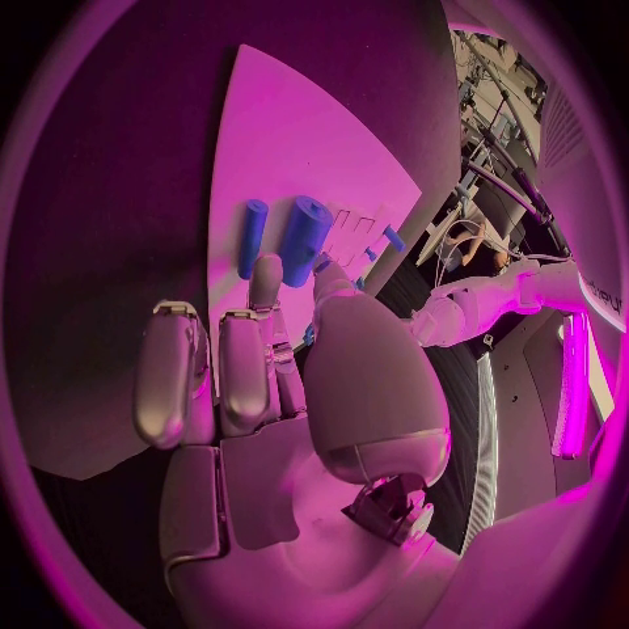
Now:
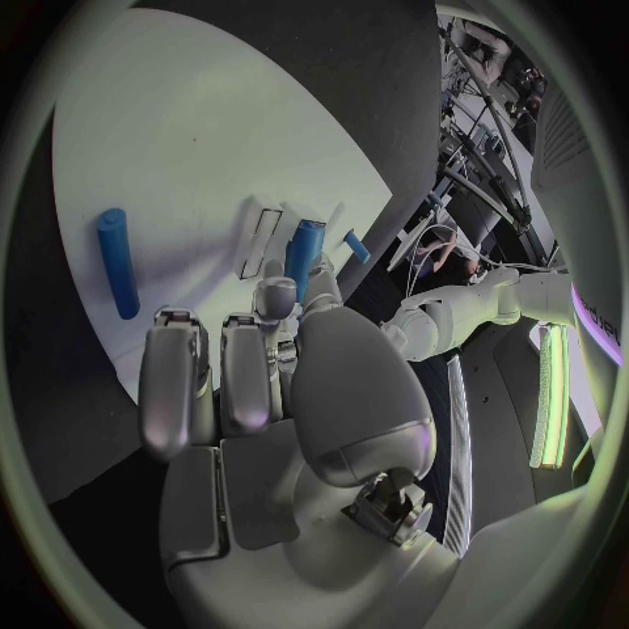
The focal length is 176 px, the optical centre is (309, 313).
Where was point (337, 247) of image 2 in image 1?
[379, 238]
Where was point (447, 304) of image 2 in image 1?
[473, 293]
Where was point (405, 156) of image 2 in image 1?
[431, 159]
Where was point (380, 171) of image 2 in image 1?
[412, 174]
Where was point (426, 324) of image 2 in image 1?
[454, 310]
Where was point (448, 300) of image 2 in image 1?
[474, 289]
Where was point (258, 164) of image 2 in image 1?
[335, 177]
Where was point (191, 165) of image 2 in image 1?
[299, 176]
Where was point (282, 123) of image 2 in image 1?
[351, 150]
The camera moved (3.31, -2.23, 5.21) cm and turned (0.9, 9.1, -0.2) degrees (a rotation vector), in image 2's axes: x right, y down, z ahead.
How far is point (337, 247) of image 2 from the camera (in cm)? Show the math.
In image 1: (379, 238)
Lens distortion: too large to triangulate
Depth ~ 26.1 cm
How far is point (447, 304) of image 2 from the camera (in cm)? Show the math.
In image 1: (473, 293)
Lens distortion: too large to triangulate
Depth ~ 30.1 cm
